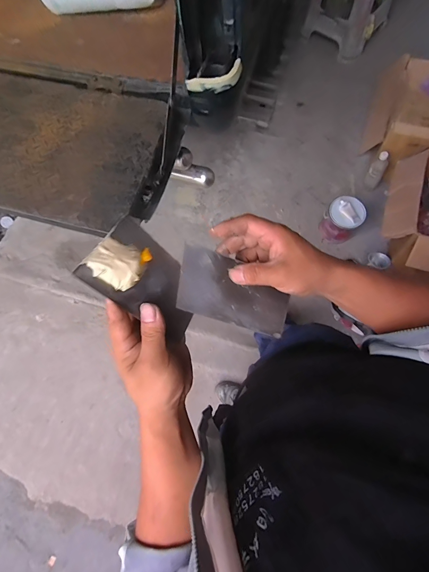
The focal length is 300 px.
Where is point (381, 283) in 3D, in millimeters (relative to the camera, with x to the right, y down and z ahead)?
(185, -3, 338)

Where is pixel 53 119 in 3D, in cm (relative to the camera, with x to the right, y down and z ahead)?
(-47.3, -48.9, 89.5)

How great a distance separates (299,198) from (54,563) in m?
1.979

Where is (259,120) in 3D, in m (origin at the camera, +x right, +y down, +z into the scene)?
(0.256, -0.946, 1.735)

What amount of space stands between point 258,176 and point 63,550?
1.908 m

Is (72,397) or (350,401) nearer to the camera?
(350,401)

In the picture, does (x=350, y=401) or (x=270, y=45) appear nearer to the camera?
(x=350, y=401)

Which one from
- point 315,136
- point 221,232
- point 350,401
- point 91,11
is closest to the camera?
point 350,401

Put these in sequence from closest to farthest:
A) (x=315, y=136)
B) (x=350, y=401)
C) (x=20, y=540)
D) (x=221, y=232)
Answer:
(x=350, y=401), (x=221, y=232), (x=20, y=540), (x=315, y=136)

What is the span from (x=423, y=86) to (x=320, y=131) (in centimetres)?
47.1

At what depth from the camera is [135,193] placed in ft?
2.619

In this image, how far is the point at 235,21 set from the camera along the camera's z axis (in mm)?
764

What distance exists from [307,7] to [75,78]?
1586 mm

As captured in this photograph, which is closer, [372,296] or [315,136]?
[372,296]

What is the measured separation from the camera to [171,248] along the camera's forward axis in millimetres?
1531

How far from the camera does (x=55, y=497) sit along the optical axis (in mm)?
1329

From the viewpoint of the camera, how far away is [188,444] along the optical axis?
323 mm

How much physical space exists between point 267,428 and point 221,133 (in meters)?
1.080

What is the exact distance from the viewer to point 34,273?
5.059ft

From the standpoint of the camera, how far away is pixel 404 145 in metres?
1.339

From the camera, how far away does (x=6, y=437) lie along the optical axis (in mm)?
1347

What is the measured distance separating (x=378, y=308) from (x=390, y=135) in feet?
4.373

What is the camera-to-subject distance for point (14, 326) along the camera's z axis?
148.8cm
